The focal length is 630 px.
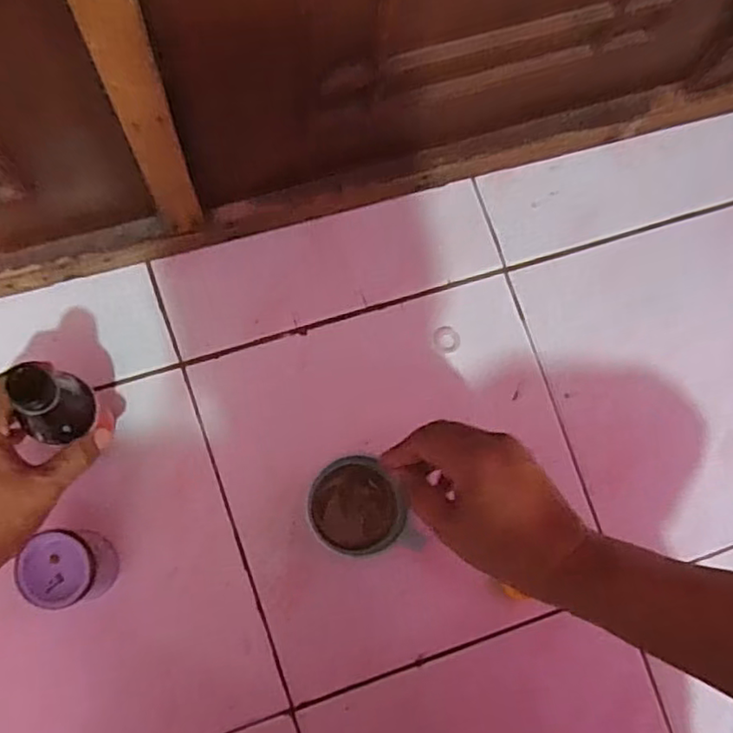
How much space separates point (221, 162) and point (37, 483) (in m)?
0.262

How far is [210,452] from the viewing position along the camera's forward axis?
51.5cm

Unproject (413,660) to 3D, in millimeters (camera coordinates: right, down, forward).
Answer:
(40, 247, 487)

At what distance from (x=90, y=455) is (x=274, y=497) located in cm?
15.2

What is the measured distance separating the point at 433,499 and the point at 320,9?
0.950 feet

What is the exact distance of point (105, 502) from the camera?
489 mm

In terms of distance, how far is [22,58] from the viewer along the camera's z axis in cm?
35.9

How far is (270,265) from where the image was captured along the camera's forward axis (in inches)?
22.59

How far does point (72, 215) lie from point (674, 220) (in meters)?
0.521

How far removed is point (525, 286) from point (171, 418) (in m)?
0.334

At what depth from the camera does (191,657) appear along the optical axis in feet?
1.567

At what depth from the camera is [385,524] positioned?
486 millimetres

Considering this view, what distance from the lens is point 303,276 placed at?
57.3 cm

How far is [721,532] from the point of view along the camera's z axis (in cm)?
54.6

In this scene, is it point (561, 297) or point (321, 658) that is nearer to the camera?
point (321, 658)

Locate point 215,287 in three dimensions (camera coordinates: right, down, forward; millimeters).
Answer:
(-131, -63, 560)

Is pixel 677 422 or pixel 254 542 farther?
pixel 677 422

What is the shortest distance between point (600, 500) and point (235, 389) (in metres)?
0.335

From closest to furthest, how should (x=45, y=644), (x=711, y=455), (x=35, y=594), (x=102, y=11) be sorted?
(x=102, y=11) < (x=35, y=594) < (x=45, y=644) < (x=711, y=455)

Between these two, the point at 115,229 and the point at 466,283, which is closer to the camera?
the point at 115,229

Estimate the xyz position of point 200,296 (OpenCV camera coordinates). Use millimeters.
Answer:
(-143, -54, 555)

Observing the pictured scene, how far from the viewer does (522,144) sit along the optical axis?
605 millimetres

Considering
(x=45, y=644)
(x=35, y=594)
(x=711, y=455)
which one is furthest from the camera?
(x=711, y=455)
